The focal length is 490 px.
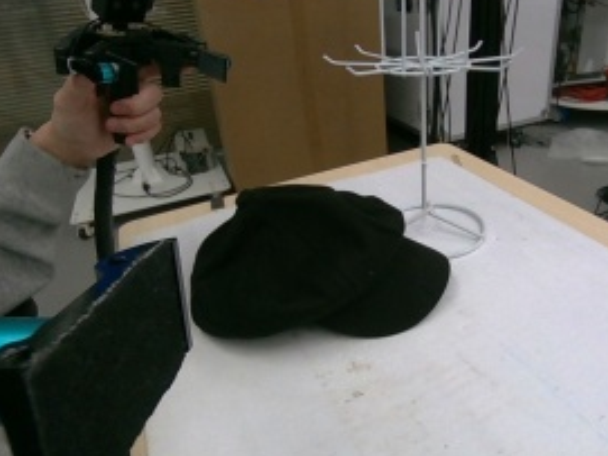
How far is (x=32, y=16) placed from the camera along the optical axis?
2436mm

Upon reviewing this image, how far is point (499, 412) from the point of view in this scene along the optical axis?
35.7 cm

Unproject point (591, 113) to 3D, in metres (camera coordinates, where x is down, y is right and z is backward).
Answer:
(-0.759, 1.895, -3.020)

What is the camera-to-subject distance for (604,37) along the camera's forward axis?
115.94 inches

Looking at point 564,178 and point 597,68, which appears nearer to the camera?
point 564,178

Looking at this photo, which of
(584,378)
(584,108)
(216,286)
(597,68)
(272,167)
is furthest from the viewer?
(597,68)

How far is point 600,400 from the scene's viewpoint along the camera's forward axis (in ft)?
1.141

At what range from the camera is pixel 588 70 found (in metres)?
3.089

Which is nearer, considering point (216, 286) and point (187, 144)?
point (216, 286)

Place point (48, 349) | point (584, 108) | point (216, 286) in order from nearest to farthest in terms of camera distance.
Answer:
point (48, 349) → point (216, 286) → point (584, 108)

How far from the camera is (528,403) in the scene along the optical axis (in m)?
0.358

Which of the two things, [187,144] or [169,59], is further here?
[187,144]

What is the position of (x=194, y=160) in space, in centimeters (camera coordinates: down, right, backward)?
(-34.3, -55.1, -258.2)

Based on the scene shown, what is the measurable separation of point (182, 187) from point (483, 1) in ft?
5.363

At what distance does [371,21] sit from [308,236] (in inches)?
71.89

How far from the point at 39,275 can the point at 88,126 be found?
151mm

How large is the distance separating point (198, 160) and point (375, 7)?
45.43 inches

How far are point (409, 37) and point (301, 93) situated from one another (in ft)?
2.365

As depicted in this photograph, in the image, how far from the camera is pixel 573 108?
2965 millimetres

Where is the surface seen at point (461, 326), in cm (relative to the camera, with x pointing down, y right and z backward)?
(9.4, 14.9, -44.6)

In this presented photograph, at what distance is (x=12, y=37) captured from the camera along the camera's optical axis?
244.4 centimetres

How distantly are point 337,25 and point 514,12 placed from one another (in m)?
1.125

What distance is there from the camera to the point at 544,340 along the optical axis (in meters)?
0.413
